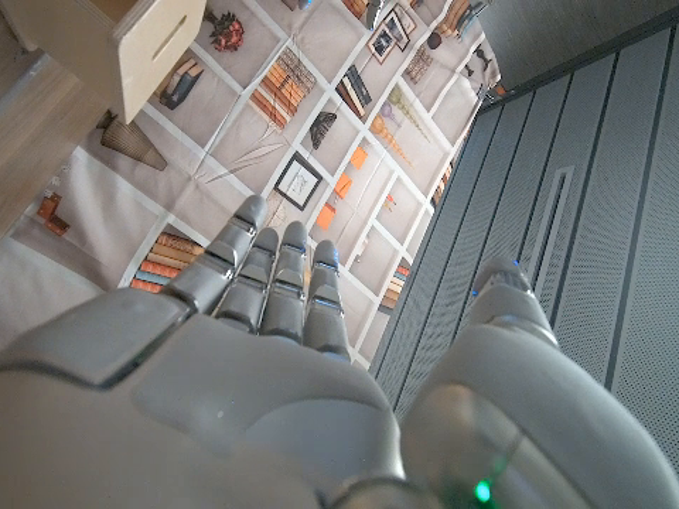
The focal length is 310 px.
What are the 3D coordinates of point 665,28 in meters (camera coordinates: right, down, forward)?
(1.526, -0.984, 1.692)

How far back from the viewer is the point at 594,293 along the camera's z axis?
132.7 cm

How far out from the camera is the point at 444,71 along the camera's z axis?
1.129 m

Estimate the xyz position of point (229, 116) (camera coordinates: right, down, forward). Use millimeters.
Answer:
(-258, -296, 717)

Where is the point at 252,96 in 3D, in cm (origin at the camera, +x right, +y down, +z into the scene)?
(-21.3, -35.0, 74.8)

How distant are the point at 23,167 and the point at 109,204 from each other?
16.4 centimetres

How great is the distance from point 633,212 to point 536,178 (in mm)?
501

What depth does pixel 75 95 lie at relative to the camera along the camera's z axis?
17.35 inches

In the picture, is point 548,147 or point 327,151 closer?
point 327,151

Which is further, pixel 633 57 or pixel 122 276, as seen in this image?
pixel 633 57

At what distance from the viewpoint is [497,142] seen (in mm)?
2201

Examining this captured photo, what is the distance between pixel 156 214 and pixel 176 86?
258 mm

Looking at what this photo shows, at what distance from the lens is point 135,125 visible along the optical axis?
1.988 feet

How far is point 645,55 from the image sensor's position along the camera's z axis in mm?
1703

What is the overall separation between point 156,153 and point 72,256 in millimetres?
246

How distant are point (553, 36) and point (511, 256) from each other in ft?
4.115

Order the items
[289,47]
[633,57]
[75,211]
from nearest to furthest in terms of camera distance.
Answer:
1. [75,211]
2. [289,47]
3. [633,57]

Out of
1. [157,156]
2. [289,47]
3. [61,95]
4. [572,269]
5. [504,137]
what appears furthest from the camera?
[504,137]

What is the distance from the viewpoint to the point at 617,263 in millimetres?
1325

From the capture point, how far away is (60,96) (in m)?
0.407

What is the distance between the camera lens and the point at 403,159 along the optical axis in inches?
40.38

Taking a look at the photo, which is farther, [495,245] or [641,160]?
[495,245]

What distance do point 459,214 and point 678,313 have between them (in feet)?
3.716
